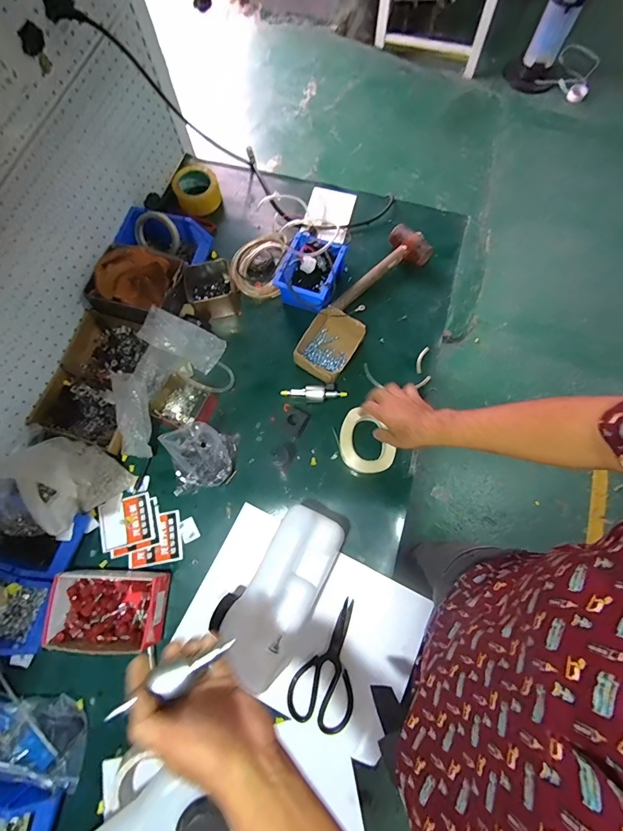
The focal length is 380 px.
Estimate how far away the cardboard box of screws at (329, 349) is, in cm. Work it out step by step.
Endpoints: (348, 315), (310, 374)
Physical size ≈ 14.8 cm
Size in pixels = √((348 - 310)² + (374 - 315)²) = 70 px
Depth = focal length · physical size / size in pixels = 380 · 14.8 / 70 = 80.3 cm
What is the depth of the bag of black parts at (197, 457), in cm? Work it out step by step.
Endpoints: (158, 439), (236, 439)
Physical size ≈ 14.8 cm
Size in pixels = 236 - 158 = 78 px
Depth = focal length · physical size / size in pixels = 380 · 14.8 / 78 = 72.1 cm
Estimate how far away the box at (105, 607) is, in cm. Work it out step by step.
Endpoints: (47, 611), (166, 614)
Physical size ≈ 20.7 cm
Size in pixels = √((166 - 47)² + (614 - 611)²) = 119 px
Depth = focal length · physical size / size in pixels = 380 · 20.7 / 119 = 66.1 cm
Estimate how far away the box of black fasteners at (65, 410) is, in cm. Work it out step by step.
Endpoints: (28, 416), (121, 449)
Physical size ≈ 19.9 cm
Size in pixels = √((121 - 28)² + (449 - 416)²) = 99 px
Depth = focal length · physical size / size in pixels = 380 · 19.9 / 99 = 76.4 cm
